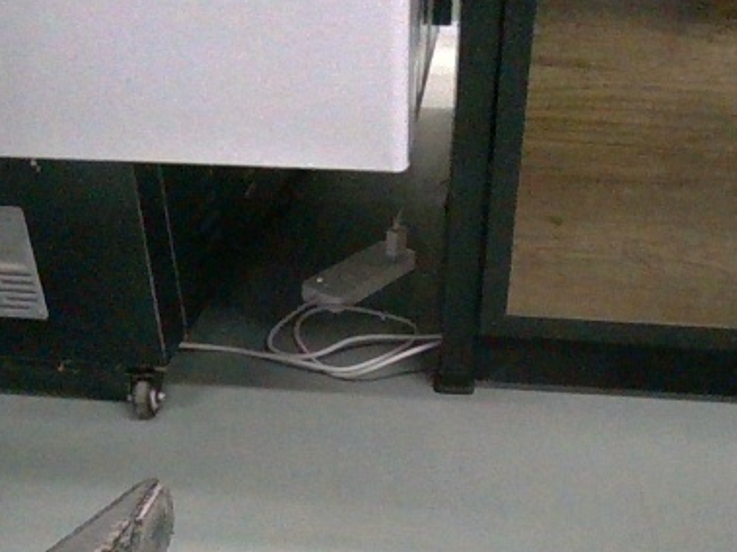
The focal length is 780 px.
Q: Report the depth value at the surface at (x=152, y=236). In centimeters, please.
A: 94.5 centimetres.
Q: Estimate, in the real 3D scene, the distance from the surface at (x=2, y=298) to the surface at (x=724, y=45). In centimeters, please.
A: 88.6 centimetres.
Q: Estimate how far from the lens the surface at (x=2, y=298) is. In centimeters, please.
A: 98.1 centimetres.
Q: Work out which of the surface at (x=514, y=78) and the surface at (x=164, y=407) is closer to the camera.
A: The surface at (x=514, y=78).
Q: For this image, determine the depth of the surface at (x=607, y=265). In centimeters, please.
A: 93.7 centimetres.
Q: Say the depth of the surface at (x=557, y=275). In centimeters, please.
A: 94.7 centimetres.
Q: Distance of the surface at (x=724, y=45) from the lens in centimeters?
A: 82.4 centimetres.
